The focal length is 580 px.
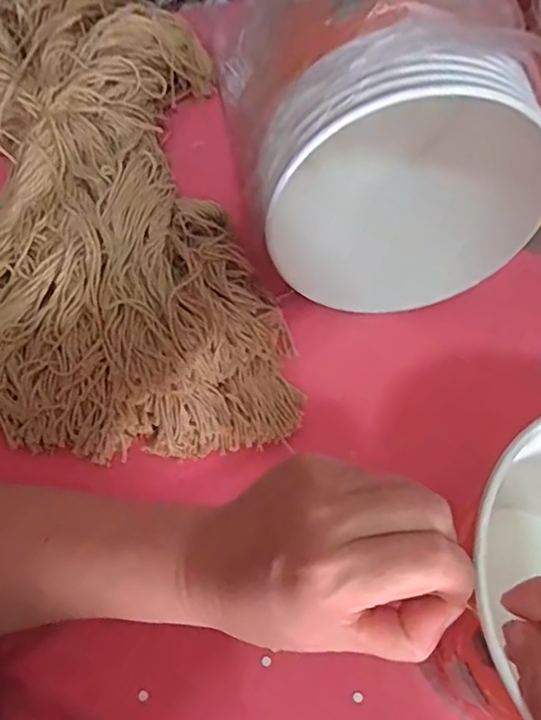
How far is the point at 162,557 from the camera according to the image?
9.40 inches

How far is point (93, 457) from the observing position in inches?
13.71

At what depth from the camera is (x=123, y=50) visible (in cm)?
44.1

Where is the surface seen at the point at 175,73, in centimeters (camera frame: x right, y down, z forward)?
(-7.5, -22.1, 48.0)

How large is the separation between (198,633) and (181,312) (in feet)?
0.62

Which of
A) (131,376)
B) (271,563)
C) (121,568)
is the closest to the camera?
(271,563)

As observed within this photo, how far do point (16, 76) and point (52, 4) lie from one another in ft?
0.24

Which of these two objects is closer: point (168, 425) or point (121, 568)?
point (121, 568)

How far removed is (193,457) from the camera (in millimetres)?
358

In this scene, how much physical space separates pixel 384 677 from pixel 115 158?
353 millimetres

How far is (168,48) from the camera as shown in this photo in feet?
1.53

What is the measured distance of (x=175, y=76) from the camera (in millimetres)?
485

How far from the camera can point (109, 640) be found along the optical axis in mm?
300

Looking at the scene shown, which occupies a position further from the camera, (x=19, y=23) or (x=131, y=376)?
(x=19, y=23)

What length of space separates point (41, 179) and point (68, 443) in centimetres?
17.3

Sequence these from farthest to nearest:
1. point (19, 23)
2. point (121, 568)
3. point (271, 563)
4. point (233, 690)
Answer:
point (19, 23), point (233, 690), point (121, 568), point (271, 563)

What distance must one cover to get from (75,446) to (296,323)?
0.17 m

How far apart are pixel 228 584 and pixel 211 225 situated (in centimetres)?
25.2

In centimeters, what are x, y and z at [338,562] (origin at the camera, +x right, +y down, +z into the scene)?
(2.3, 6.9, 19.0)

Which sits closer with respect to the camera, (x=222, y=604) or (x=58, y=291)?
(x=222, y=604)

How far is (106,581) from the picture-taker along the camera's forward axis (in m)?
0.24

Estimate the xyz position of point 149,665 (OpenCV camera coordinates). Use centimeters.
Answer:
(-6.6, 16.8, 29.9)

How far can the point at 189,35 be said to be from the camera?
48.2 cm
